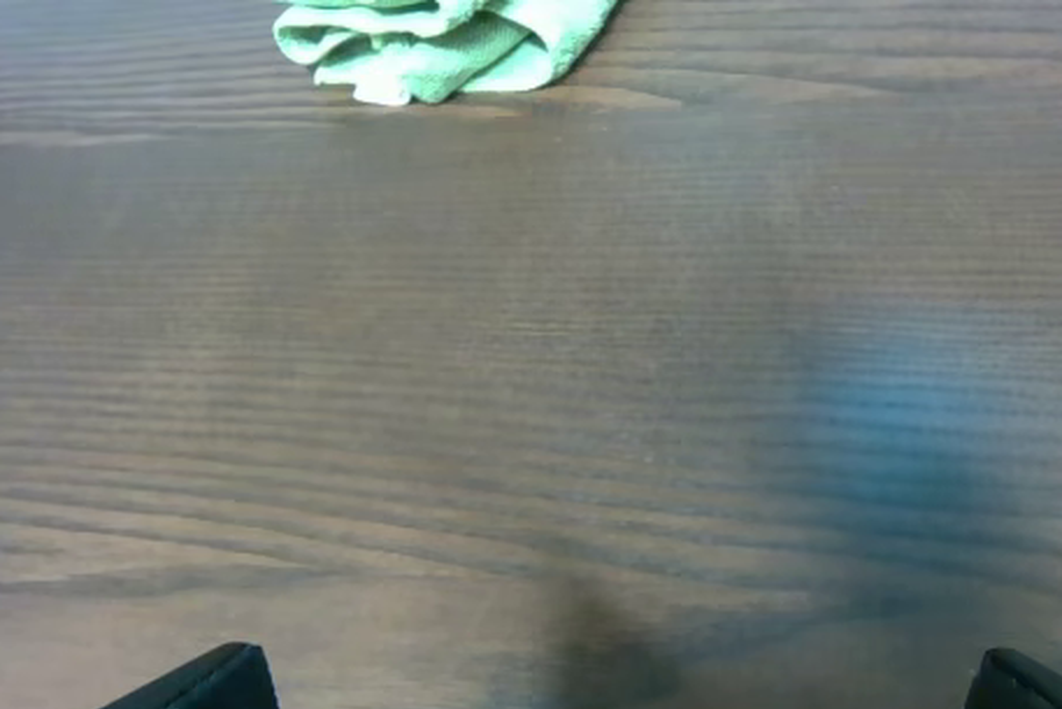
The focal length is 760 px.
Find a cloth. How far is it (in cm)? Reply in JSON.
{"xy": [412, 49], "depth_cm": 28.2}
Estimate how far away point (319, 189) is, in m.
0.28
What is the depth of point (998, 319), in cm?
21.4
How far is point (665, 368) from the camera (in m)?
0.22
